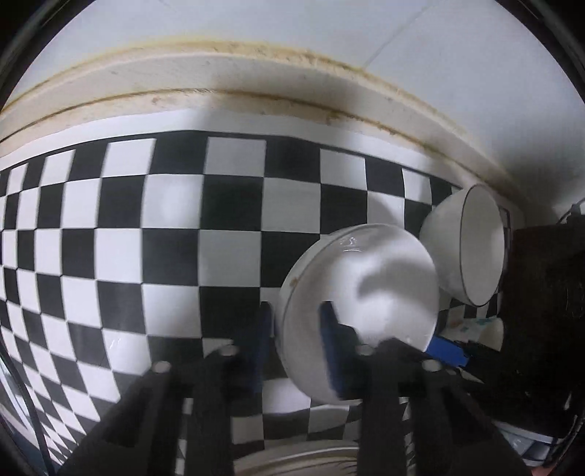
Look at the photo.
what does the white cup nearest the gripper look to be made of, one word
ceramic

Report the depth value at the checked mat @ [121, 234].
Roughly 13.9 centimeters.

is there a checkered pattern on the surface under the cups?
yes, there is

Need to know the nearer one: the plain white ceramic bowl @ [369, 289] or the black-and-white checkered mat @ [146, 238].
The black-and-white checkered mat.

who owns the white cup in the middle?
can't tell from the photo

